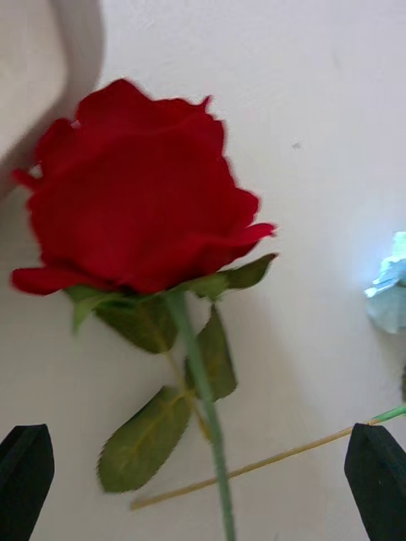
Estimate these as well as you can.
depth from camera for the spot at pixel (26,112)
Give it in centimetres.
Roughly 10.8 cm from the viewpoint.
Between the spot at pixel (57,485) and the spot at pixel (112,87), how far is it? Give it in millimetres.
Just about 170 mm.
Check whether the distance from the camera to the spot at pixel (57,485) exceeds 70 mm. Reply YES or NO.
YES
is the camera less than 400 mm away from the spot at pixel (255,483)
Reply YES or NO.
YES
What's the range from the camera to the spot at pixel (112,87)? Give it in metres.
Maybe 0.090 m.
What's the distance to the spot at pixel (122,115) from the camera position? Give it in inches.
Somewhere near 3.6 in.
